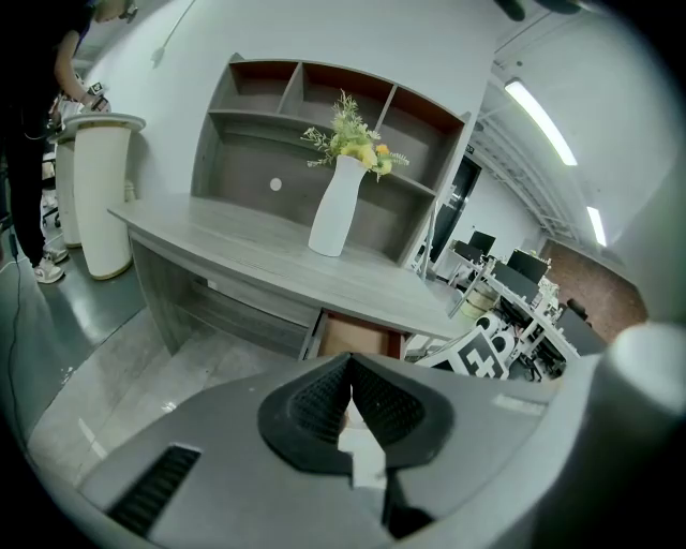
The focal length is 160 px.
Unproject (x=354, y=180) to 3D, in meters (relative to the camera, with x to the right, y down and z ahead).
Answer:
(0.021, -0.213, 0.342)

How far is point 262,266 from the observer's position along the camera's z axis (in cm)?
26.4

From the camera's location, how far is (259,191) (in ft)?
1.880

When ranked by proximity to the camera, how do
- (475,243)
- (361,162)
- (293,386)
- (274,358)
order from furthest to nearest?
1. (475,243)
2. (274,358)
3. (361,162)
4. (293,386)

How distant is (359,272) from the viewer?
1.273 ft

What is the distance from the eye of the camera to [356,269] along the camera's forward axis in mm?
395

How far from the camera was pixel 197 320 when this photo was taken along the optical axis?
29.17 inches

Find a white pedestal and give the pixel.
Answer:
[101, 192]

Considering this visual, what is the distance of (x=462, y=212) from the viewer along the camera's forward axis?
2872 millimetres

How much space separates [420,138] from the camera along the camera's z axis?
0.461 metres

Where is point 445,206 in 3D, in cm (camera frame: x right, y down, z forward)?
(207.0, -138.1, 290.1)

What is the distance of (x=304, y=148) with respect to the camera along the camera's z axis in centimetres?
50.7

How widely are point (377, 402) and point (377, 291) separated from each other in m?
0.269

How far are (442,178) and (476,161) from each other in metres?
3.718

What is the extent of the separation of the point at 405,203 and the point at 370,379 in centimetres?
62.8

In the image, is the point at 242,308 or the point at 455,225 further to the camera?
the point at 455,225

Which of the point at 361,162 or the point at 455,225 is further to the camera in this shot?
the point at 455,225

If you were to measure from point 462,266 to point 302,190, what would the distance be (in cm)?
377.7
